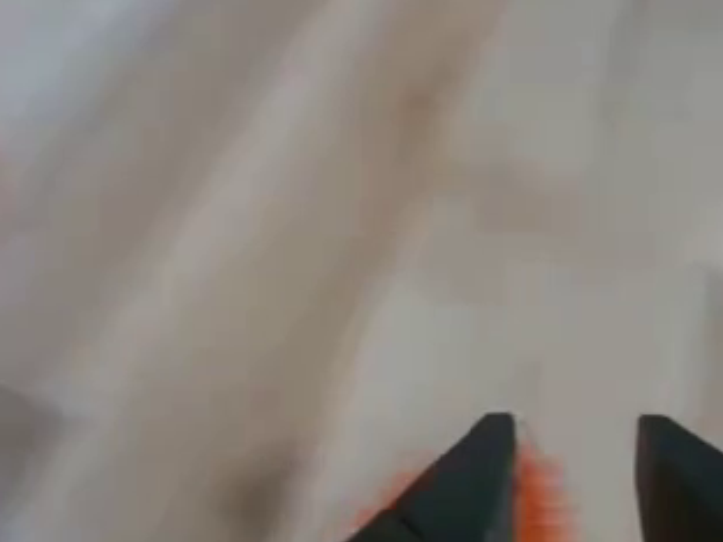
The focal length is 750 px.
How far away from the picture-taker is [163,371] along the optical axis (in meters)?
0.161

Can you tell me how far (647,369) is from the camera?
7.52 inches

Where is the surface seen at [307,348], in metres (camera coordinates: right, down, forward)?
(-0.011, 0.017, 0.171)

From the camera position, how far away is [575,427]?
0.578 feet

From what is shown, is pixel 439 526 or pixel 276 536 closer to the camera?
pixel 439 526

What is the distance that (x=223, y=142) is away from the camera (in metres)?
0.196

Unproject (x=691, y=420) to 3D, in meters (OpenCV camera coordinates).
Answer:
(0.087, 0.040, 0.185)

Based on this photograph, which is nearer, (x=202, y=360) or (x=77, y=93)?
(x=202, y=360)

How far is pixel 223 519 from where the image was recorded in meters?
0.148

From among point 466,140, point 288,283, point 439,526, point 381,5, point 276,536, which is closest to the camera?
point 439,526

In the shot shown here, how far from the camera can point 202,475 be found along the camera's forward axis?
151mm

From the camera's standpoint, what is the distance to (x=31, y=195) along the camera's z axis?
0.575 ft

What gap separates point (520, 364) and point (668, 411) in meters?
0.043

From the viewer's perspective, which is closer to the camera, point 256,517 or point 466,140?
point 256,517

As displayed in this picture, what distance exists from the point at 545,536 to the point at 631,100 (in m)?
0.158

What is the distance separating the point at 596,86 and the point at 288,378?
0.498ft

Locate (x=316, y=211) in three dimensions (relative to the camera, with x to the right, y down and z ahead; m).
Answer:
(-0.010, -0.014, 0.191)

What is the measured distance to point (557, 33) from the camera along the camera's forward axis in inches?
10.13

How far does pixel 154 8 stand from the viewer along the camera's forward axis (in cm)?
21.3

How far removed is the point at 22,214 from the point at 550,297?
123mm

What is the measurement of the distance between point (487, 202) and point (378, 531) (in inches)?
5.84

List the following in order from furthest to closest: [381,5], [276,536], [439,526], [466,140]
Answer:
[381,5] → [466,140] → [276,536] → [439,526]

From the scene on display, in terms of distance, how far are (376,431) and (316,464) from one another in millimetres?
15
